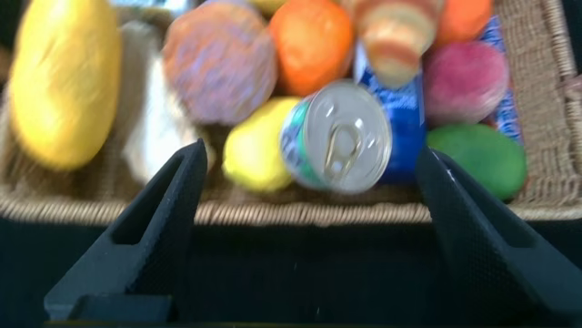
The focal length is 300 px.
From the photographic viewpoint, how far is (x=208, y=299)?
23.0cm

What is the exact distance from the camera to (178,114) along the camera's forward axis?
0.685ft

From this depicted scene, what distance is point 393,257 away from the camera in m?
0.251

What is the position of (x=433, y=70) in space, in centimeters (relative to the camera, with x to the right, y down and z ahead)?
(11.1, -7.4, 22.6)

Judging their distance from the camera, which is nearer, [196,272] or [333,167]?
[333,167]

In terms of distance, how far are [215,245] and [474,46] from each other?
25.3 cm

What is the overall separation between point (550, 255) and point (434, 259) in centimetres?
19.4

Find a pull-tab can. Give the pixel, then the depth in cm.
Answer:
(338, 136), 16.3 cm

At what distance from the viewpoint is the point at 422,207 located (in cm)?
19.3

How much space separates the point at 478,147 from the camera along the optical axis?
0.679ft

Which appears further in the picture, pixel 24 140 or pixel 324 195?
pixel 324 195

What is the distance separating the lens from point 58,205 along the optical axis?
175 mm

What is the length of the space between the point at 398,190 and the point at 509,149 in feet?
0.273

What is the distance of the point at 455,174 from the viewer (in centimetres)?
10.5

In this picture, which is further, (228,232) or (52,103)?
(228,232)

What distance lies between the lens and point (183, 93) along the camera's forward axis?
0.178 metres

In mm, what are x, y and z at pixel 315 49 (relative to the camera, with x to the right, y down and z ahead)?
(18, -81, 205)

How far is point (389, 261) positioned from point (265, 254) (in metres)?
0.105
